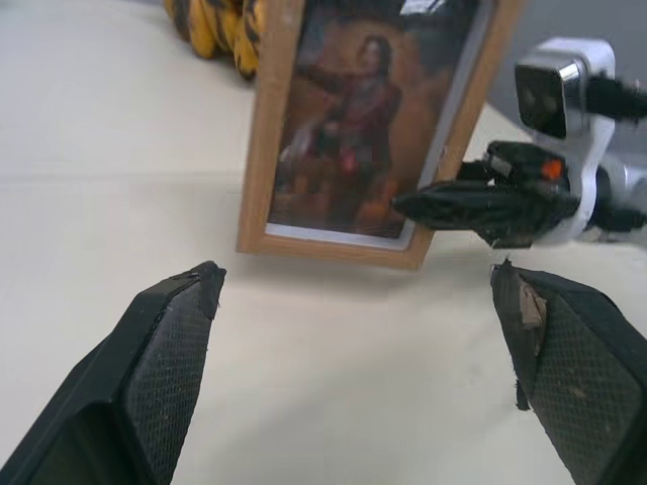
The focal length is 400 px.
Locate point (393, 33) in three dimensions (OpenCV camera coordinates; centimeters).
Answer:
(3.3, -10.1, 18.9)

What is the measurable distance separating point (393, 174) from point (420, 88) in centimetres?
4.7

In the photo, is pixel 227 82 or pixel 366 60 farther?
pixel 227 82

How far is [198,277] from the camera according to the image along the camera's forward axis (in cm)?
9.1

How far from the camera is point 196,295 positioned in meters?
0.088

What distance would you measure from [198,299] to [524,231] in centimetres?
20.3

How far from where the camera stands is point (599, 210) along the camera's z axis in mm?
236

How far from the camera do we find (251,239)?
0.231 m

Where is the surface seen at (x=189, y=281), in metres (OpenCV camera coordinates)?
(-0.029, 0.008, 0.086)

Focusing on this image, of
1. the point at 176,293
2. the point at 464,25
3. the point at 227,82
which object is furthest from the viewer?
the point at 227,82

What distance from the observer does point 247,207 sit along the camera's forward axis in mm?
223

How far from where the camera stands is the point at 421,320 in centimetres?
26.8

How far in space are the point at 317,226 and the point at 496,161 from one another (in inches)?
4.57

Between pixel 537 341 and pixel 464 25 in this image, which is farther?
pixel 464 25

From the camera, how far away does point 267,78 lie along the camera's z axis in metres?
0.190

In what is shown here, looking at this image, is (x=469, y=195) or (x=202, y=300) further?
(x=469, y=195)

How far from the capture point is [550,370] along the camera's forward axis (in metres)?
0.077

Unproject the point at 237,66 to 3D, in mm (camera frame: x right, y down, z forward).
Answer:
(-97, -201, 447)

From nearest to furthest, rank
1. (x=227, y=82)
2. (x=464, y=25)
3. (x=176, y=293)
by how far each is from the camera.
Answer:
(x=176, y=293)
(x=464, y=25)
(x=227, y=82)

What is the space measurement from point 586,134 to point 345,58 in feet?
0.456

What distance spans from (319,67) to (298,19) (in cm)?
2.3

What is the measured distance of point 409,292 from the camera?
0.926ft

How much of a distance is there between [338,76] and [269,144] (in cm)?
4.9
